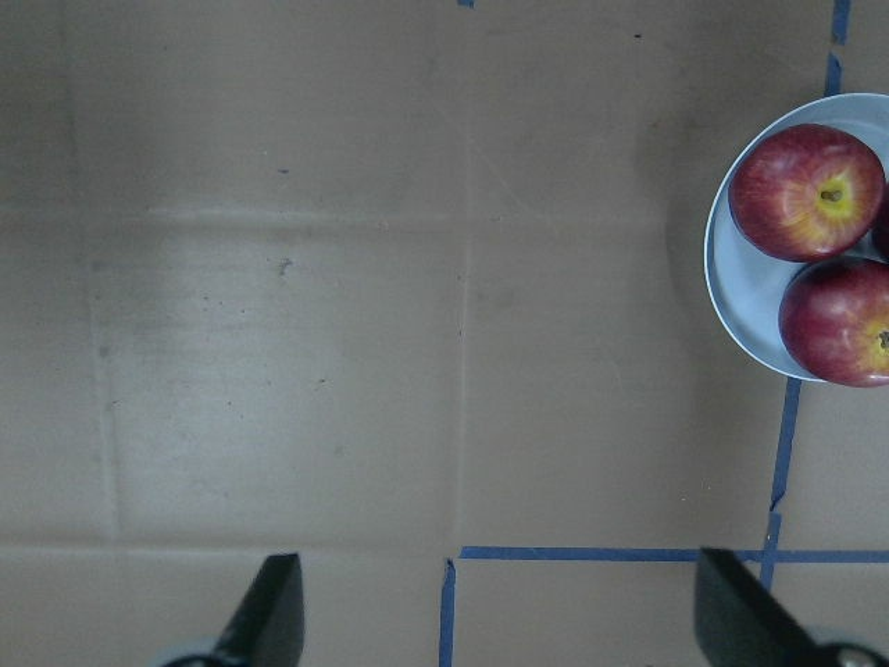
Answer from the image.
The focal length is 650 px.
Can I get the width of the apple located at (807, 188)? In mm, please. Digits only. 76
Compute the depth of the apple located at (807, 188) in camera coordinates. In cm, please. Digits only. 35.2
